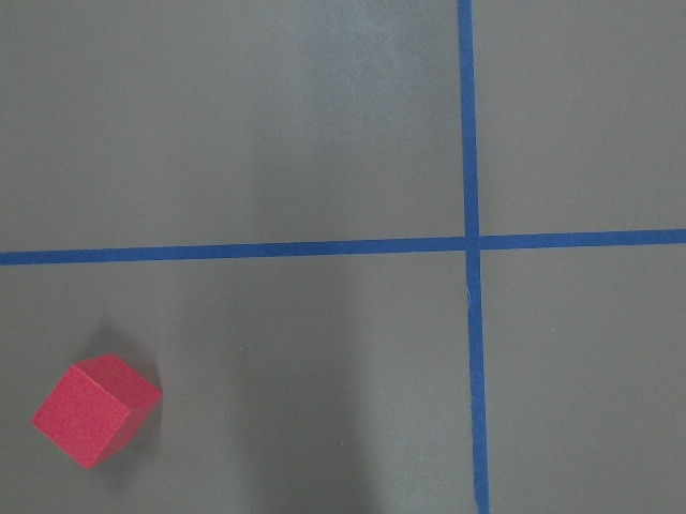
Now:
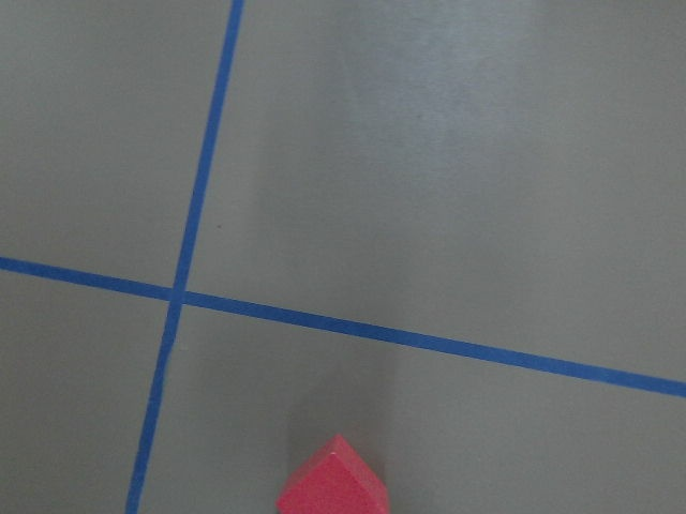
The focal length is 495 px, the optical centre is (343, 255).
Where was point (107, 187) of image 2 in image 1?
out of view
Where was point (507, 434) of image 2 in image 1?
[270, 321]
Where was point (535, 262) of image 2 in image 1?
[269, 156]
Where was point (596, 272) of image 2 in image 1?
[326, 153]
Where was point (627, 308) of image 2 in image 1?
[360, 181]
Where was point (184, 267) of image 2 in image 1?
out of view
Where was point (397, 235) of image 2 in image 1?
[137, 158]
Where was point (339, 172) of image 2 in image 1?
[73, 111]
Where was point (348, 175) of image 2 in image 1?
[83, 111]
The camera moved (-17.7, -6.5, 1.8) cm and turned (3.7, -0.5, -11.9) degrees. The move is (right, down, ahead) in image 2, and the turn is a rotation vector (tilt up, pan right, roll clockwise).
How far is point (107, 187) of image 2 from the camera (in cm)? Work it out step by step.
In image 1: out of view, so can't triangulate
Estimated depth ≈ 38.3 cm
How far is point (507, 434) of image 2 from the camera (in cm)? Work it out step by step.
In image 1: (270, 321)
Lens distortion: small
Corrected for the turn = (270, 321) rotated by (-3.7, 0.5, 11.9) degrees = (258, 337)
Disparity in x = 258 - 507 = -249 px
Pixels from centre = 258 - 343 = -85 px
Depth = (focal length * move right - pixels from centre * move ahead) / disparity = (495 * (-17.7) - (-85) * 1.8) / (-249) = (-8761.5 - (-153)) / (-249) = -8608.5 / (-249) = 34.6 cm
